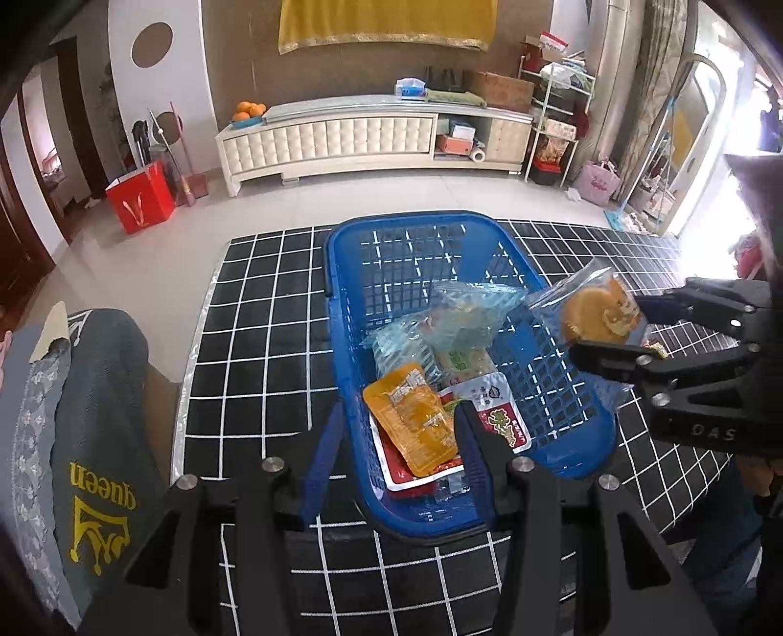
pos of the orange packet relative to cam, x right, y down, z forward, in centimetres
0.5, 6.1, 25.2

